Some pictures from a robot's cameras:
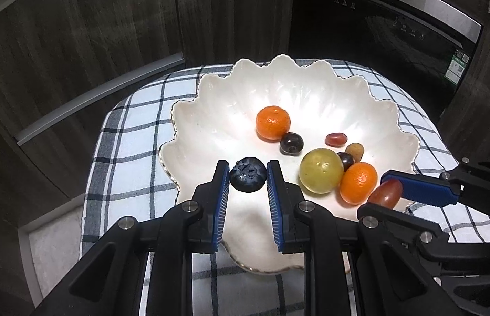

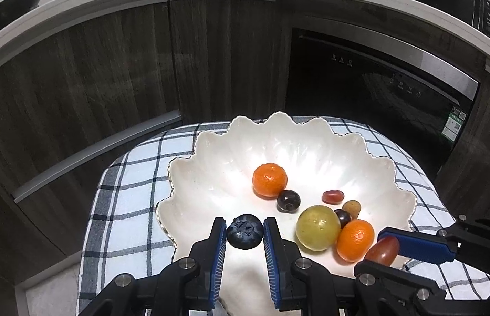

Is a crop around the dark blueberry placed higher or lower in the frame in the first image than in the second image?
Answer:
Higher.
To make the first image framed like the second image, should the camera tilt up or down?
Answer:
Up.
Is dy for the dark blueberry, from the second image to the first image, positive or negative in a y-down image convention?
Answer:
Negative.
